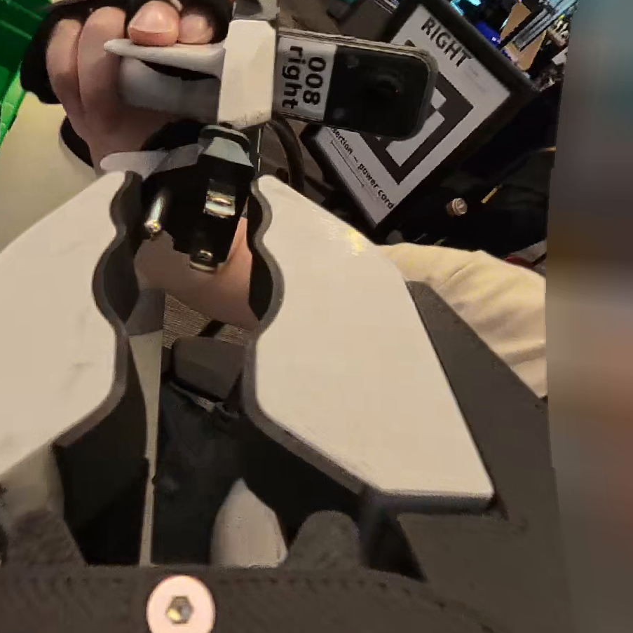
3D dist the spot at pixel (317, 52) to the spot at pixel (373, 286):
216 millimeters.
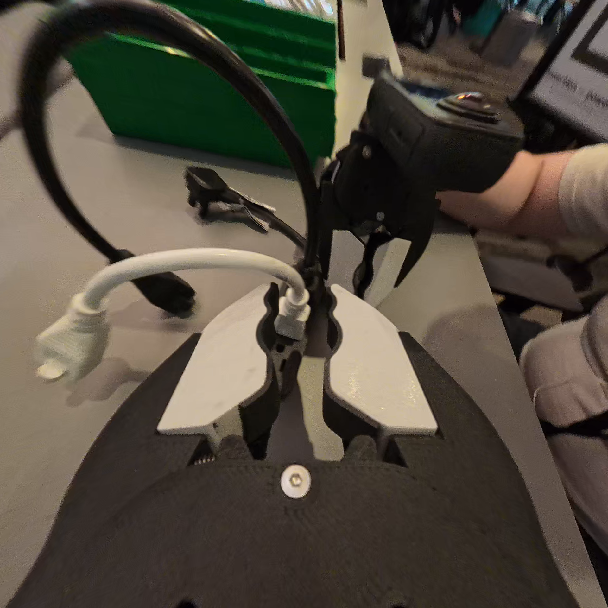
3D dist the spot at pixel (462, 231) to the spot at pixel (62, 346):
424 millimeters.
